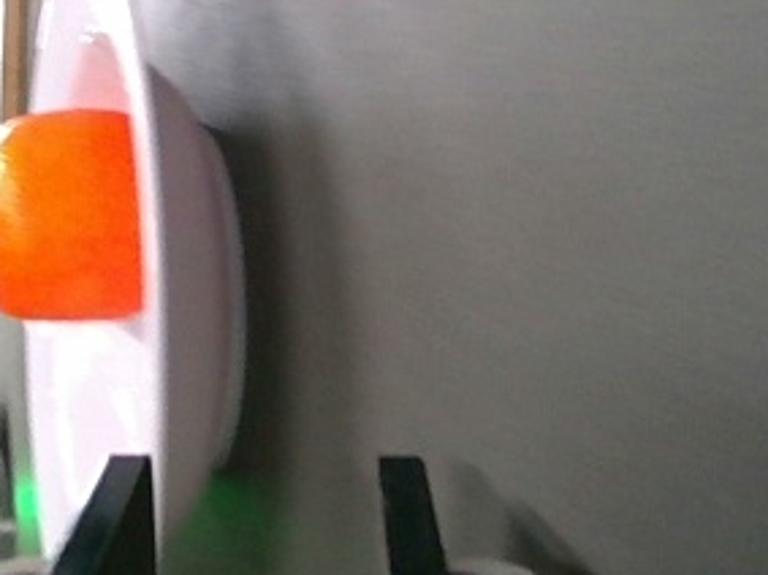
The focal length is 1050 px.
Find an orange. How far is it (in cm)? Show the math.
Position in the image: (61, 226)
Opposite edges: (52, 113), (61, 319)
Size in the image = √((61 − 52)² + (319 − 113)²) = 206 px
True size ≈ 6.0 cm
Distance = focal length × true size / size in the image = 1050 × 6.0 / 206 = 30.6 cm
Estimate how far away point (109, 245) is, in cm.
29.1
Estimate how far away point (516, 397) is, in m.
0.153
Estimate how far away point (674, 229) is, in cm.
12.3
